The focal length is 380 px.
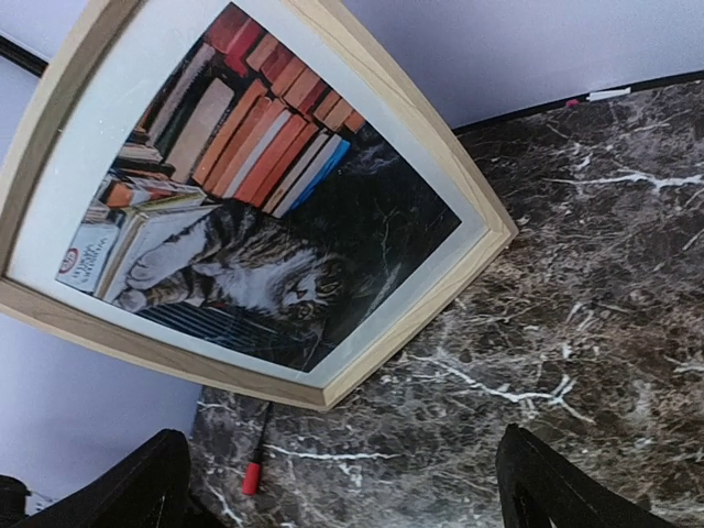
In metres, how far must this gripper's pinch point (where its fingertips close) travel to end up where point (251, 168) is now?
0.23

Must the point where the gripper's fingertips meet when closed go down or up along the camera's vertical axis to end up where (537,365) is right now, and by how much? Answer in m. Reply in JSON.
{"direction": "down", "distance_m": 0.049}

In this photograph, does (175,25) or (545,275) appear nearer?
(175,25)

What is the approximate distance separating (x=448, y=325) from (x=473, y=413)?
11.0 cm

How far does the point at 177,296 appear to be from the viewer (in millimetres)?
315

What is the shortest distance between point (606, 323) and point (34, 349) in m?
0.91

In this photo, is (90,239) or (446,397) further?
(446,397)

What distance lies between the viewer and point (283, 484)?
1.623ft

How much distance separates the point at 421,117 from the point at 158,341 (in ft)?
1.02

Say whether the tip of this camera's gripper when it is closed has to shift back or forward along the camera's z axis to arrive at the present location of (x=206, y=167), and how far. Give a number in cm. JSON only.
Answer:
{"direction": "forward", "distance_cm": 16.7}

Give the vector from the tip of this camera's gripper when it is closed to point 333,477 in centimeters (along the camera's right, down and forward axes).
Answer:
(-1.1, 22.9, 34.8)

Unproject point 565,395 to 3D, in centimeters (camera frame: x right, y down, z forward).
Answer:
(21.3, 12.4, 30.0)

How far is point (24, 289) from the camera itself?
232 millimetres

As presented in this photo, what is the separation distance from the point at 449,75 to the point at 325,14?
32.7cm

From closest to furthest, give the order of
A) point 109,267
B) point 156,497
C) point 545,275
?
1. point 156,497
2. point 109,267
3. point 545,275

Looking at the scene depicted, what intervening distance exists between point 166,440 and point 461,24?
0.50 meters

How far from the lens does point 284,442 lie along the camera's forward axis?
20.93 inches

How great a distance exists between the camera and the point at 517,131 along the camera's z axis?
0.46m

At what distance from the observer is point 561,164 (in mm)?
395

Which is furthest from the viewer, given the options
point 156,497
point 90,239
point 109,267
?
point 109,267

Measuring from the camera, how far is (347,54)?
23.4 centimetres

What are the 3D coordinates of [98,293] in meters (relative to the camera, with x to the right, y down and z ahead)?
(-0.209, 0.024, 0.276)

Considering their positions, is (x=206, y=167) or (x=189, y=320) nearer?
(x=206, y=167)

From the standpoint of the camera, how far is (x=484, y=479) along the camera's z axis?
0.32 meters

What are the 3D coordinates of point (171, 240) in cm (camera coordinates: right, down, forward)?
(-13.8, -2.0, 28.2)

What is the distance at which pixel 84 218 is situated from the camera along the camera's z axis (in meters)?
0.23

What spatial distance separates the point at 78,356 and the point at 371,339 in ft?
2.00
